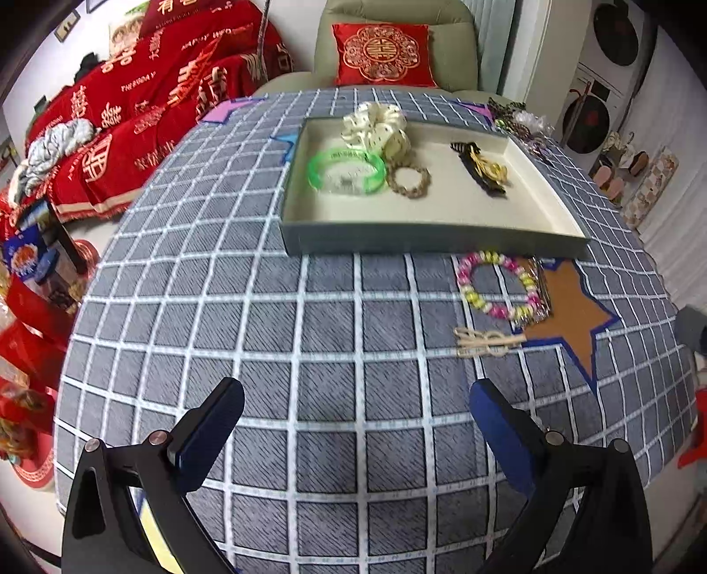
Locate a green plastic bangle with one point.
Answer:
(346, 171)

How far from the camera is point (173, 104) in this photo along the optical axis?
0.717 m

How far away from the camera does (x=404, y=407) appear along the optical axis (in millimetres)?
149

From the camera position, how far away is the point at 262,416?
143 mm

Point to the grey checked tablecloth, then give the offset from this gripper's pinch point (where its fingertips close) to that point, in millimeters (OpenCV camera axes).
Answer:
(265, 336), offset (-59, -13, 39)

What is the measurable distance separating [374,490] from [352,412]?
48 millimetres

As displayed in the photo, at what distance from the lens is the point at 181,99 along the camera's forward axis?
0.717m

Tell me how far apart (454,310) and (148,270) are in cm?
26.0

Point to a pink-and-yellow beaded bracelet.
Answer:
(497, 285)

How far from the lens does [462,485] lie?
0.405 ft

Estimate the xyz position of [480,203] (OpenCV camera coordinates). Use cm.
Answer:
(12.6, -10.1, 24.5)

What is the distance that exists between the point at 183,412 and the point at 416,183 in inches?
11.06

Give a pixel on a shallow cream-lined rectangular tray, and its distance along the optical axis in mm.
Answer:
(424,241), 195 mm

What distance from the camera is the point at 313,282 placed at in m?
0.191

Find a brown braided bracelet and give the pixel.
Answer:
(409, 180)

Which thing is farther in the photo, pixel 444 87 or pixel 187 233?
pixel 444 87

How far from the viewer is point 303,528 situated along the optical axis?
0.360ft

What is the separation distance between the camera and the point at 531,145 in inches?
14.01

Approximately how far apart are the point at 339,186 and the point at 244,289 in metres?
0.126

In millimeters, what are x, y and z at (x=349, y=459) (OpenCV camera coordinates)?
(-4, 87, 133)

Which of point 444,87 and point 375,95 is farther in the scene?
point 444,87

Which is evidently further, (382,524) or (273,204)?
(273,204)

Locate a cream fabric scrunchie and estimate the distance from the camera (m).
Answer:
(376, 129), 0.241 m
